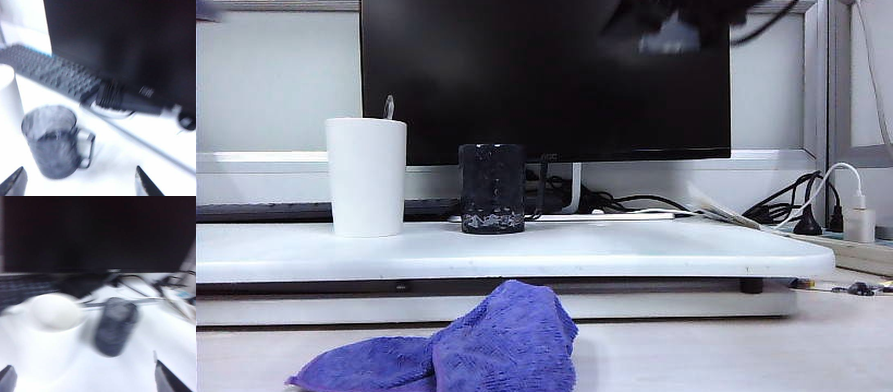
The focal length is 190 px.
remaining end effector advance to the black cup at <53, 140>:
0.108 m
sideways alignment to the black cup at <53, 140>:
Left: 0.049 m
